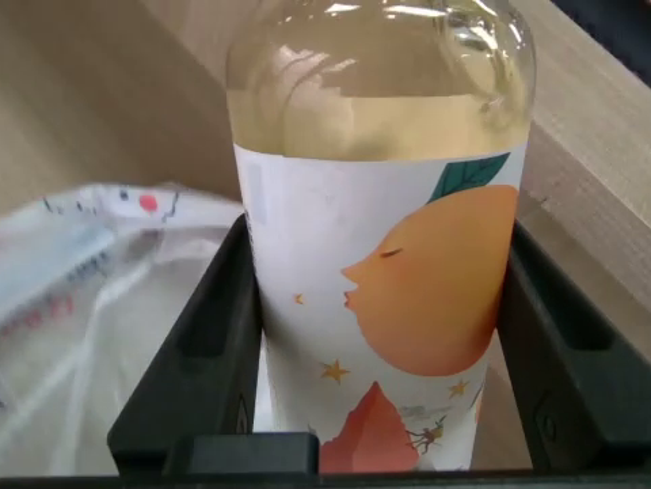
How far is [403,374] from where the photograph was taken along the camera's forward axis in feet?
0.31

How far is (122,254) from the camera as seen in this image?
318 millimetres

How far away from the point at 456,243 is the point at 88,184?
13.99 inches

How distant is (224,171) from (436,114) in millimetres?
384

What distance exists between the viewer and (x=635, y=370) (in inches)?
2.87

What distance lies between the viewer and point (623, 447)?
0.207ft

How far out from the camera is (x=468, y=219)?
80 millimetres

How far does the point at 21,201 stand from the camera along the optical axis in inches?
12.84

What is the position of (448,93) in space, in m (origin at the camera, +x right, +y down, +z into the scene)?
(0.020, -0.025, 0.072)

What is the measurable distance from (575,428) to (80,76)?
1.571 ft

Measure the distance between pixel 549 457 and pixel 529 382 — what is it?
14 mm

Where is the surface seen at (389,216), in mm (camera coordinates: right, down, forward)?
(11, -5, 78)

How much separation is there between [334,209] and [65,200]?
0.28 metres

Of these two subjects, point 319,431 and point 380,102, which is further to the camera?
point 319,431

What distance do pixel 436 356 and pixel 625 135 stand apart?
179 mm

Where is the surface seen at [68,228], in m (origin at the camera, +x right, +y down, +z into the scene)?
(-0.164, -0.010, 0.283)

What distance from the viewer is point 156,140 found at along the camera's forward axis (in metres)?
0.42

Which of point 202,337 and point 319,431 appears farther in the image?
point 319,431

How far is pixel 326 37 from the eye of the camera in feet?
0.24

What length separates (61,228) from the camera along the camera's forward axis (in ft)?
0.92
